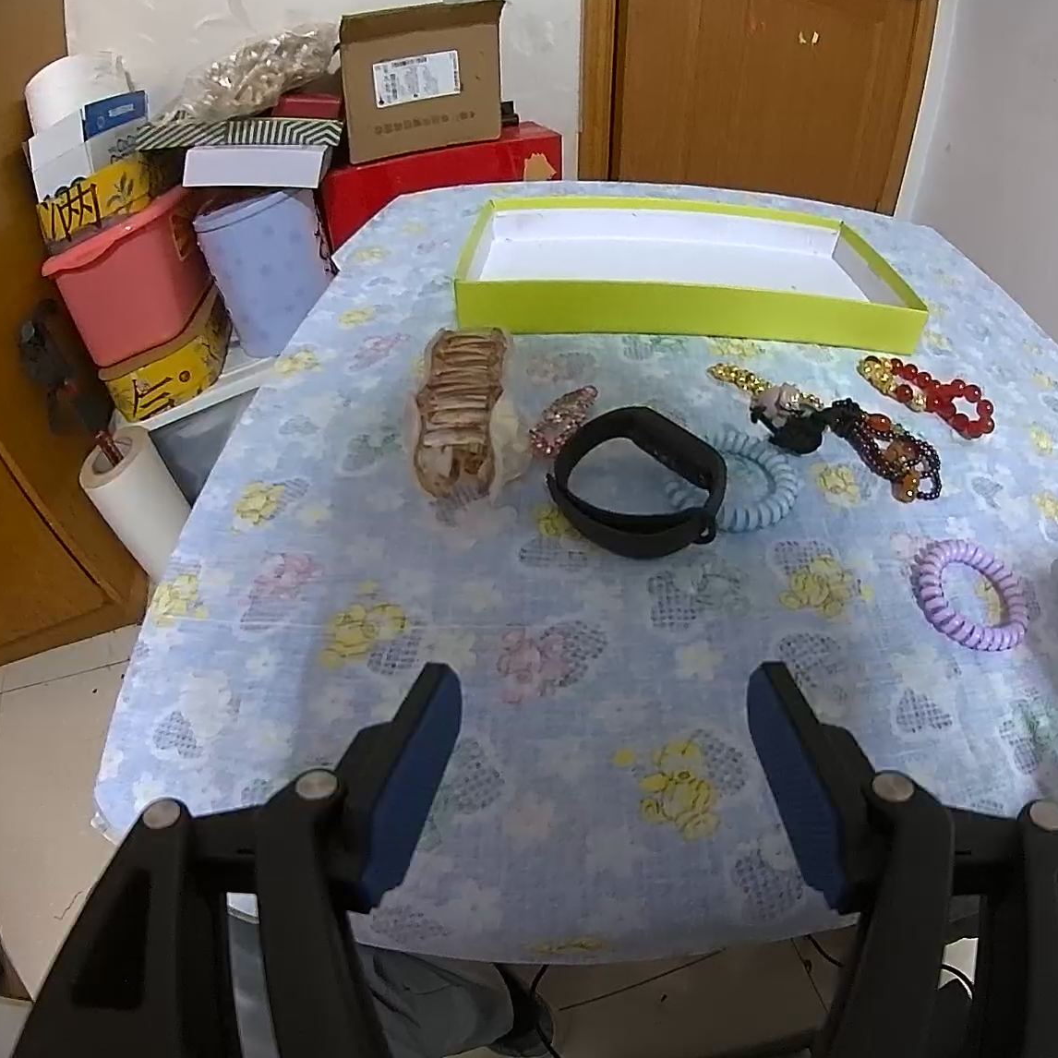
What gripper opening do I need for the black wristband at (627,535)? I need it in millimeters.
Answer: 67 mm.
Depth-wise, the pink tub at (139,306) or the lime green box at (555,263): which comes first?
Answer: The lime green box.
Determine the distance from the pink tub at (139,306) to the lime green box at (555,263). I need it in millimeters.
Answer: 675 mm.
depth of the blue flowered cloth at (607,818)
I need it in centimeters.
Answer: 14.0 cm.
